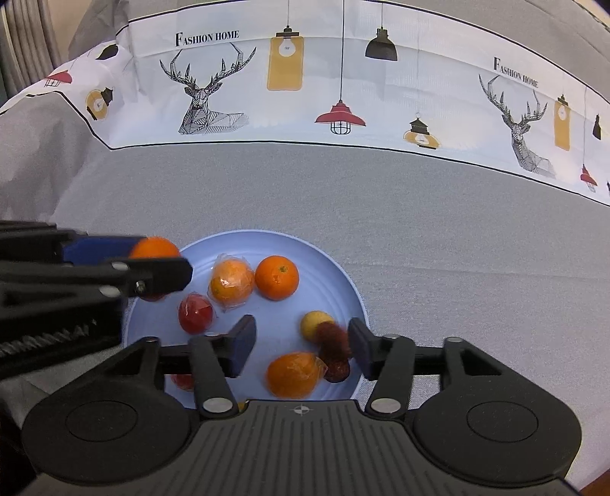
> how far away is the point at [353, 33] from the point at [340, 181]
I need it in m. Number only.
0.300
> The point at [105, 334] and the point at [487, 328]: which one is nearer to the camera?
point at [105, 334]
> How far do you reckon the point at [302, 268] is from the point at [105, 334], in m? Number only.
0.197
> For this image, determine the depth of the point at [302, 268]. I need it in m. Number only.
0.261
